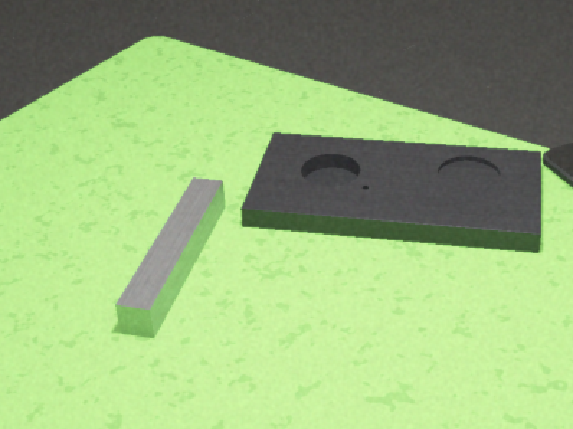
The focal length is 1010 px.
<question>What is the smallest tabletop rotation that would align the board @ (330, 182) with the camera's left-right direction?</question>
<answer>Around 12°.</answer>
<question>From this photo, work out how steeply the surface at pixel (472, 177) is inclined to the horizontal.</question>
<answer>Around 0°.</answer>
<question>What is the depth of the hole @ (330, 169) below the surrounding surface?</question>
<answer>Around 12 millimetres.</answer>
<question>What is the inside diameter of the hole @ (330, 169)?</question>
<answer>Around 43 millimetres.</answer>
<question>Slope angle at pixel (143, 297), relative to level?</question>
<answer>Around 0°.</answer>
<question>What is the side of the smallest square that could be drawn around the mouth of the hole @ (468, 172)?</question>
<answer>Around 44 millimetres.</answer>
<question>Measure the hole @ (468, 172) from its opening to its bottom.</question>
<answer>Around 4 millimetres.</answer>
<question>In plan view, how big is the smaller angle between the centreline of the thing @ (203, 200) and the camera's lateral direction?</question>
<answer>Around 75°.</answer>
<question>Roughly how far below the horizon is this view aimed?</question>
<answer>Around 36°.</answer>
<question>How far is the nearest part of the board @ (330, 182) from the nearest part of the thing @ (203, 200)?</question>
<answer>Around 18 millimetres.</answer>
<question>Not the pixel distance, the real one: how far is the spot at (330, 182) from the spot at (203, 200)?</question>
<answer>Around 100 millimetres.</answer>
